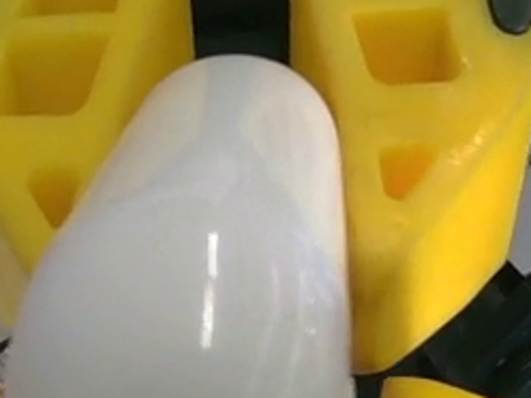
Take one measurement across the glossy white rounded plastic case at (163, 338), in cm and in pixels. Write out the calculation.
Physical span ~ 2.4 cm
Edge pixels: (13, 338), (347, 338)
Apparent span = 347 - 13 = 334 px
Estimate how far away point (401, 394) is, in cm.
8.4
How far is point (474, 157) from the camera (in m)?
0.080
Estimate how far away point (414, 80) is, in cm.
9.5
